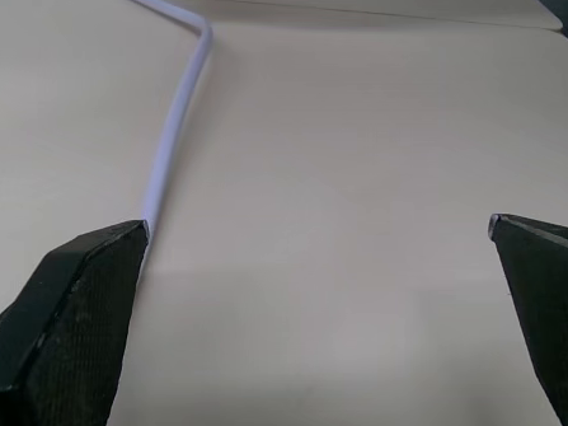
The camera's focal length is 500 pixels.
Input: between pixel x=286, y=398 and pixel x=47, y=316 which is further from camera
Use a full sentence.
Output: Comparing pixel x=47, y=316 and pixel x=286, y=398, the more distant object is pixel x=286, y=398.
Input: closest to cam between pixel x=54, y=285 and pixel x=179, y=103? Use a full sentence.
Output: For pixel x=54, y=285 versus pixel x=179, y=103, closer to the camera is pixel x=54, y=285.
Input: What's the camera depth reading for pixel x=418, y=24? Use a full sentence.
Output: In this image, the depth of pixel x=418, y=24 is roughly 11.0 inches.
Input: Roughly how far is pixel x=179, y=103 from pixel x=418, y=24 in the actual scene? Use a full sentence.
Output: Pixel x=179, y=103 and pixel x=418, y=24 are 6.6 inches apart.
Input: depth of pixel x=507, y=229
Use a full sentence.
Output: The distance between the camera and pixel x=507, y=229 comes out to 3.8 inches.
